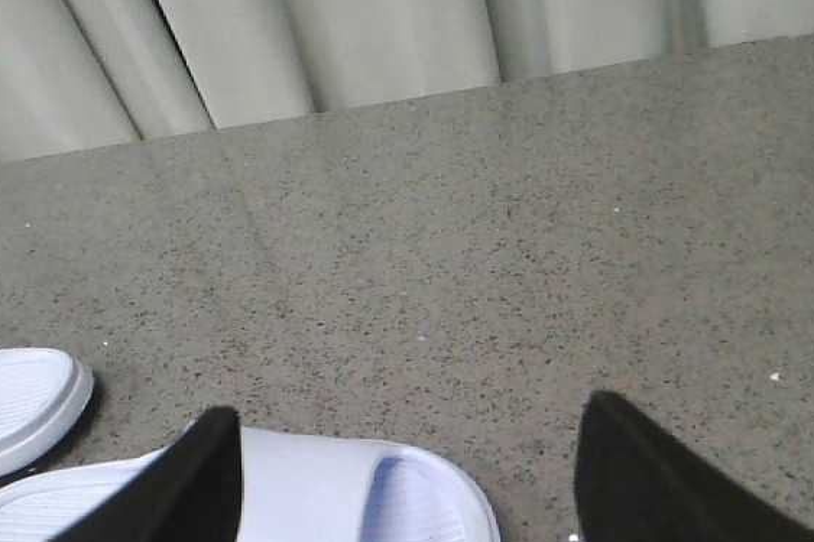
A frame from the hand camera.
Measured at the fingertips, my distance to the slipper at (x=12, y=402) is 34 centimetres.
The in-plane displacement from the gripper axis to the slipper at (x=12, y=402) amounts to 21 centimetres left and 13 centimetres down.
